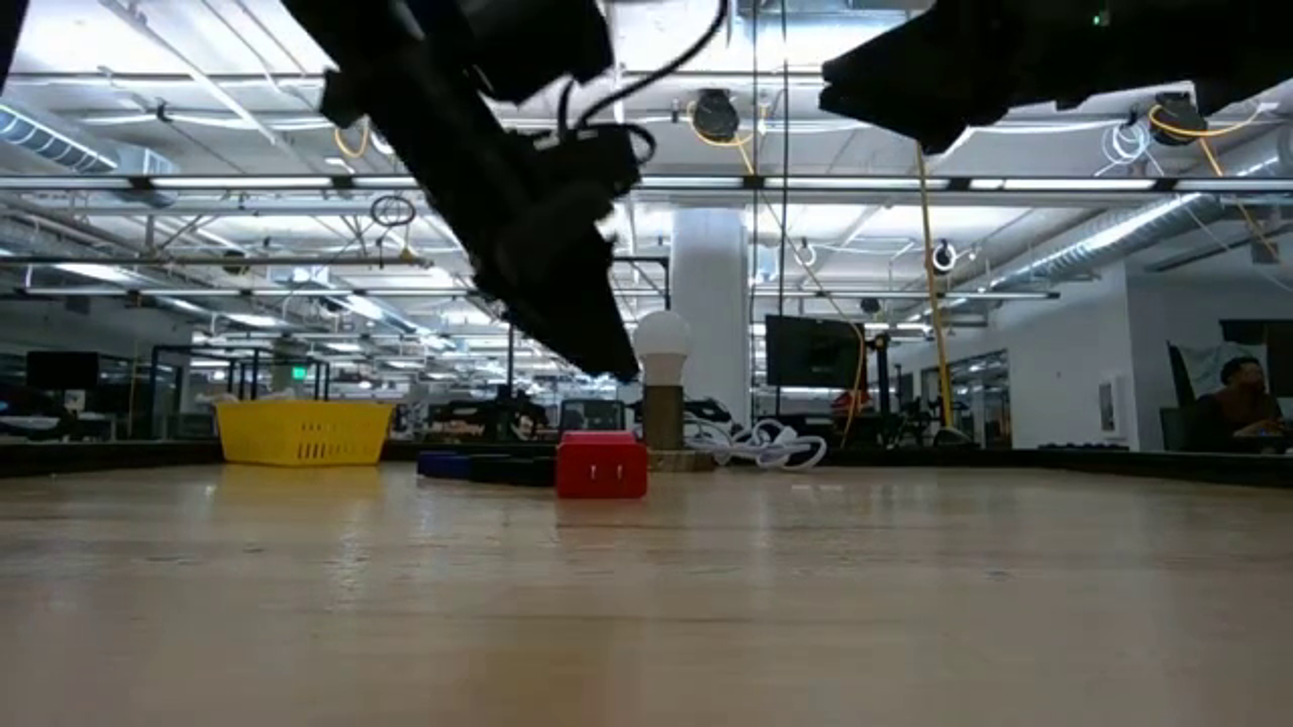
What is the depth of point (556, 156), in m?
0.355
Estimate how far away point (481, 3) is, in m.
0.334
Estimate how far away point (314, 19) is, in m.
0.336
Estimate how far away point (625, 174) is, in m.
0.366
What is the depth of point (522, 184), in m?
0.349
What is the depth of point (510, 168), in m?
0.347
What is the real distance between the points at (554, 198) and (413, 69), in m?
0.119
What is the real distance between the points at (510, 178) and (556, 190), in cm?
7.1
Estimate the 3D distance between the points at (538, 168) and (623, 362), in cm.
11.2
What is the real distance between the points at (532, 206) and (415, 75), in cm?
11.4
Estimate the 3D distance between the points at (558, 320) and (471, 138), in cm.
10.6
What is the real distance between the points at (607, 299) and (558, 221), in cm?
6.0
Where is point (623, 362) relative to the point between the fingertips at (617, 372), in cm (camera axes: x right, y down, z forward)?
0.5, -0.6, -4.2
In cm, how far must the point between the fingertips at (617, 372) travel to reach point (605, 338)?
5.3
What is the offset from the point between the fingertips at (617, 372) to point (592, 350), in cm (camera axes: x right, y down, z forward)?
-1.0, -1.2, -5.1
